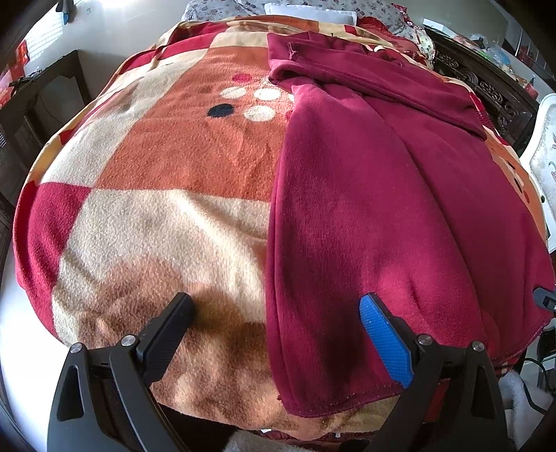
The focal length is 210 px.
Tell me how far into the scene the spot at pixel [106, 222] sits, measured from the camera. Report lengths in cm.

11.8 centimeters

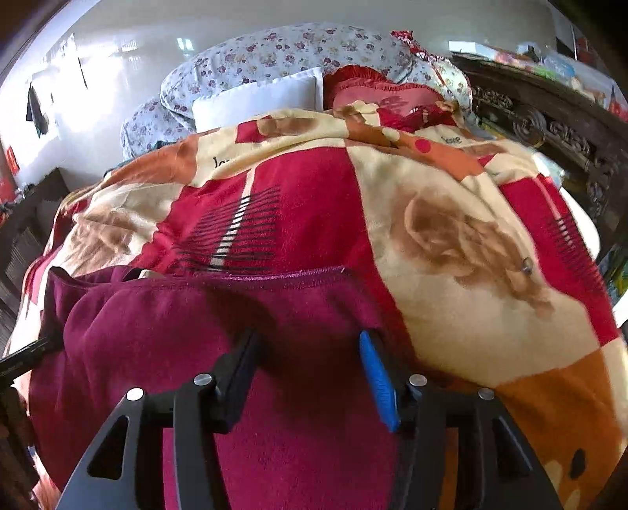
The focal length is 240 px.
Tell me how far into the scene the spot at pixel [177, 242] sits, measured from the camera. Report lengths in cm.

22.8 centimeters

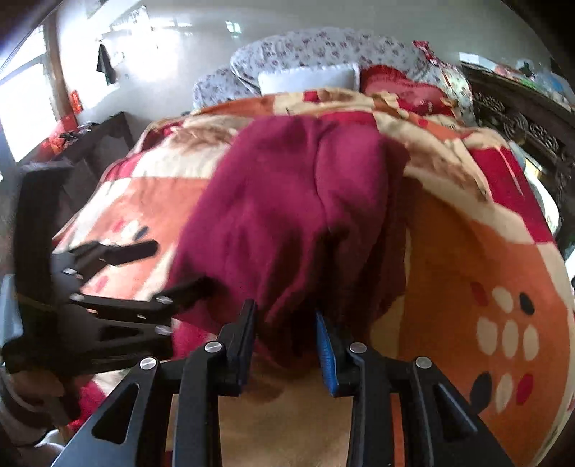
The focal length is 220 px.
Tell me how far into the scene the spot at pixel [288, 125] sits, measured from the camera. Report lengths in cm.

20.4 centimeters

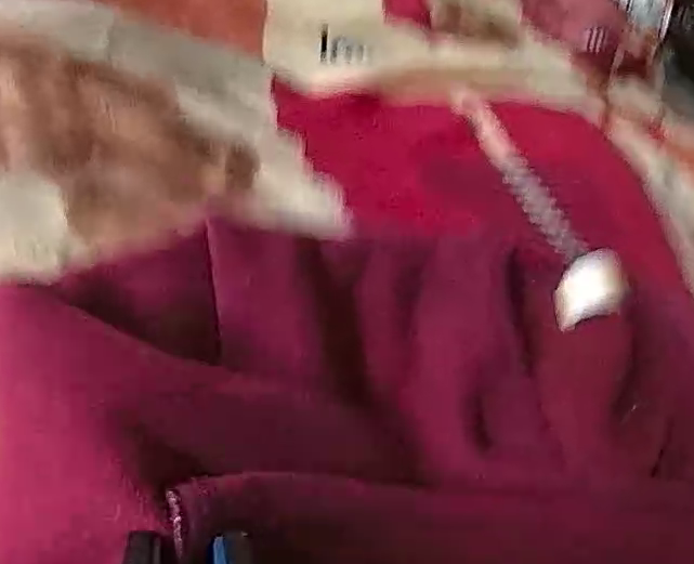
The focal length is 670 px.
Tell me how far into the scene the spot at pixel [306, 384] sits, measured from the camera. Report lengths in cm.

17.1 centimeters

